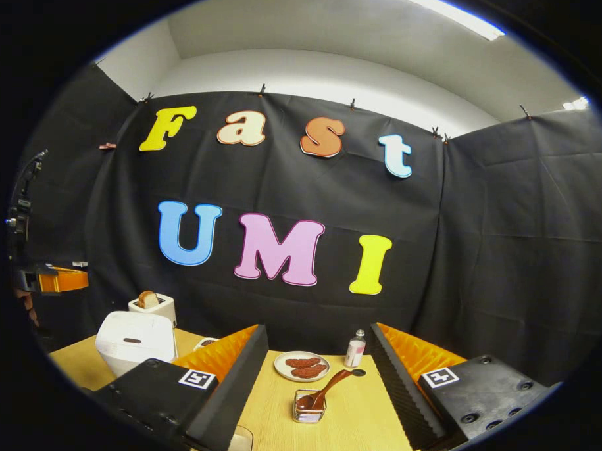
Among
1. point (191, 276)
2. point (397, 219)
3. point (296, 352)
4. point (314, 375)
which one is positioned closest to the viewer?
point (314, 375)

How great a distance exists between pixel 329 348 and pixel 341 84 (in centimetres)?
172.1

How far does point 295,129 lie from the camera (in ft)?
3.020

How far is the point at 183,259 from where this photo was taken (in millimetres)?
809

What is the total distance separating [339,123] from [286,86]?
1.529 feet

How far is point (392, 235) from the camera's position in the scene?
90.4 centimetres

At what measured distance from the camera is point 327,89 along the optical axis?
41.08 inches

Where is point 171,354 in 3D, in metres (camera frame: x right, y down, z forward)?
(-0.331, 0.347, 0.346)

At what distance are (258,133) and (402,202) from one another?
0.790m

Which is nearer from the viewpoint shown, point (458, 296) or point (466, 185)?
point (458, 296)

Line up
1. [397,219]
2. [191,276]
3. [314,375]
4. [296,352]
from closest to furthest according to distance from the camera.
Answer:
[314,375] → [296,352] → [191,276] → [397,219]

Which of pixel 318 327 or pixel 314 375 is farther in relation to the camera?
pixel 318 327

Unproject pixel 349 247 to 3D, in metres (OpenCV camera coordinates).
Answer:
(0.204, 0.106, 0.878)

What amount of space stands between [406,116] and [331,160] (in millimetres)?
710

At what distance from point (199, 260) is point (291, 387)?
663 mm

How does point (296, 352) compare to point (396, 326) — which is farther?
point (396, 326)

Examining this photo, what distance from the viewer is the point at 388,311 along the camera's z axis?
0.864 metres

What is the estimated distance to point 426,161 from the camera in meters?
0.997

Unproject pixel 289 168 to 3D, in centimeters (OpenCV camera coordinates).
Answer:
(-5.2, -28.1, 88.9)

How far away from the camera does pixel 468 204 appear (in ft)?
2.643

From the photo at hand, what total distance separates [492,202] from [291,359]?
45.39 inches

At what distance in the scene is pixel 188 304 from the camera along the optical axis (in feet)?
2.614

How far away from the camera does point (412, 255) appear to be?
90.4cm
